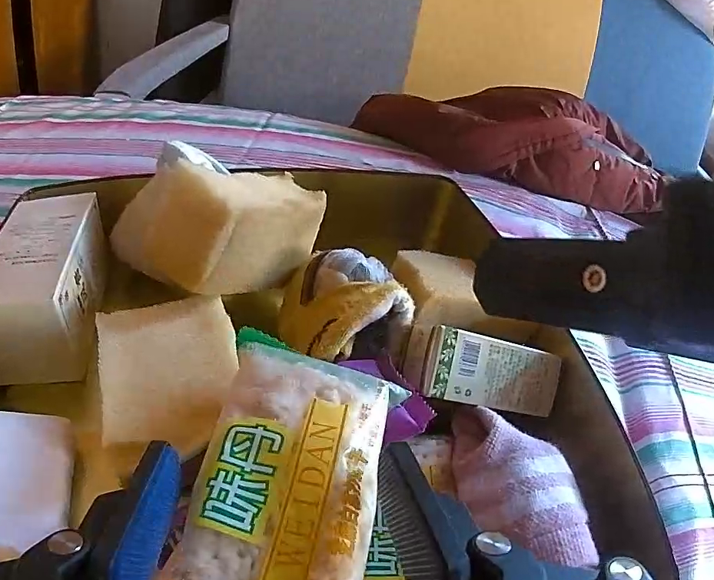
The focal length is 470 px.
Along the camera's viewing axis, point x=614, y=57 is 804 millimetres out.
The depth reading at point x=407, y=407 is 153 millimetres.
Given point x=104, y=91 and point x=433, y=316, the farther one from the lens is point x=104, y=91.
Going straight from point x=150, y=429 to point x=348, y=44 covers 887 millimetres.
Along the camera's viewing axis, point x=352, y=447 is 122 millimetres out.
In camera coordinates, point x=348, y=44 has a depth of 847 millimetres.
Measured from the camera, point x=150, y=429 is 139 millimetres away.
